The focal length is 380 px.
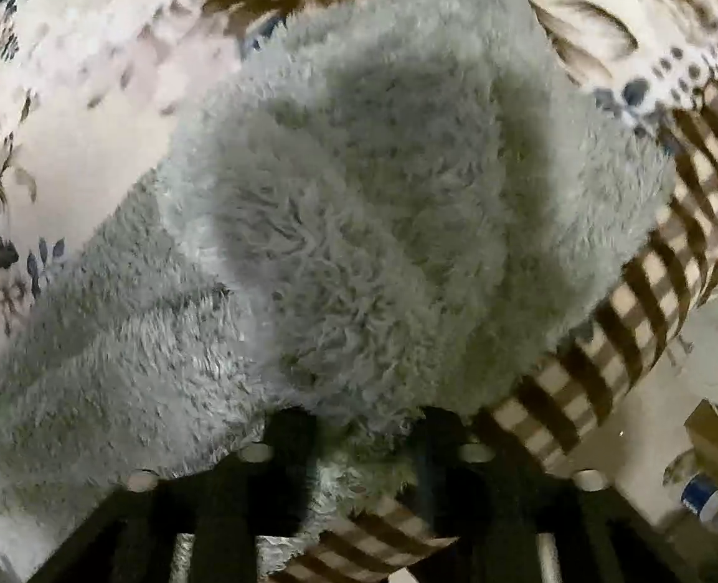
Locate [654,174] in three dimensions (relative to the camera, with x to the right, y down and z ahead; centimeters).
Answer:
(15.3, -5.9, 14.7)

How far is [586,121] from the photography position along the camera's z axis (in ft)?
0.512

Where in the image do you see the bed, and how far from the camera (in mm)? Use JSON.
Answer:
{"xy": [96, 139], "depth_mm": 194}

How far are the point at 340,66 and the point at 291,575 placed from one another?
306 mm

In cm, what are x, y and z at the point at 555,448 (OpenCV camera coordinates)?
(11.9, 9.7, 19.8)

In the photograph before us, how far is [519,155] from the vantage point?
0.149m

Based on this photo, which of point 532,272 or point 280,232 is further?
point 532,272

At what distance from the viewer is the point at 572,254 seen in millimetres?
158

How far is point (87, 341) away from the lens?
0.191 metres

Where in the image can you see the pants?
(366,206)

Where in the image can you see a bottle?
[708,506]

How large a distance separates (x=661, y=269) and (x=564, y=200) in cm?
9.0

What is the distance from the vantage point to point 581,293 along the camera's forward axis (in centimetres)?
16.1

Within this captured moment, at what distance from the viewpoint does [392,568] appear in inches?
8.55

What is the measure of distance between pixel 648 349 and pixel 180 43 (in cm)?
35.5

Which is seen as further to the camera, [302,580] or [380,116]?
[302,580]

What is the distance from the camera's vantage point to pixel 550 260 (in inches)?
6.30

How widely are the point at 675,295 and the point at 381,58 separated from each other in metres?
0.217

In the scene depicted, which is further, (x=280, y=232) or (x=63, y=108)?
(x=63, y=108)

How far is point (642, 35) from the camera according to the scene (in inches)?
6.36
